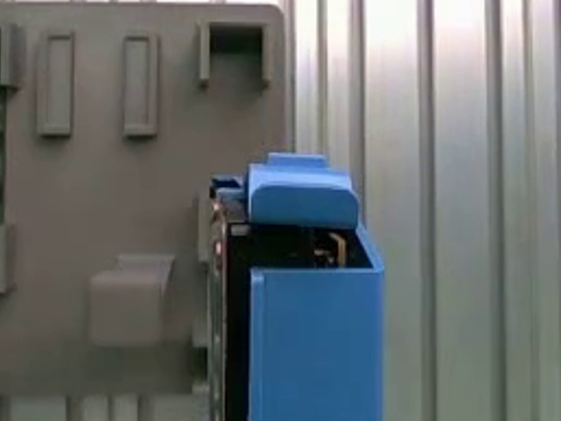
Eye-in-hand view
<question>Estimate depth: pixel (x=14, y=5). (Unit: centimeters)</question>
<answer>46.6 cm</answer>
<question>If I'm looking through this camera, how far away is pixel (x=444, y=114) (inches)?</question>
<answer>19.6 in</answer>
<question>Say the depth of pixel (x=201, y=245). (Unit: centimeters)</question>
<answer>46.3 cm</answer>
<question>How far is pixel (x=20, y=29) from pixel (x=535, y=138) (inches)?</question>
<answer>11.7 in</answer>
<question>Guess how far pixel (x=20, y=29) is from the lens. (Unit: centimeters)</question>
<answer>46.3 cm</answer>
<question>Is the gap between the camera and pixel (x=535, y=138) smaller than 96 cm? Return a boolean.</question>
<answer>true</answer>
